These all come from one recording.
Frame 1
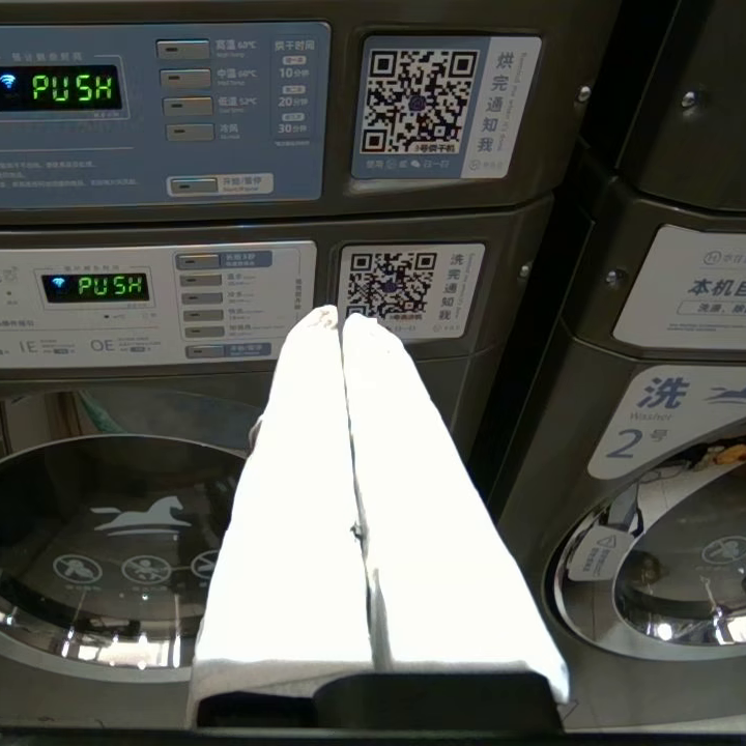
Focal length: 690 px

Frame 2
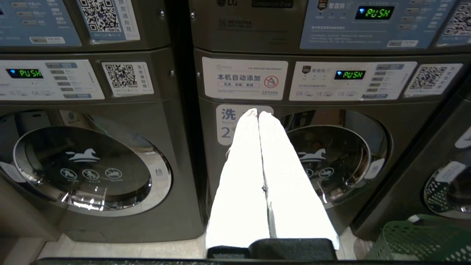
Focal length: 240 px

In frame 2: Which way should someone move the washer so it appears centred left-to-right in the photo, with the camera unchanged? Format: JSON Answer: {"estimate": "right"}
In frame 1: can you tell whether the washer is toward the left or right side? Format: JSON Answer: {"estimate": "right"}
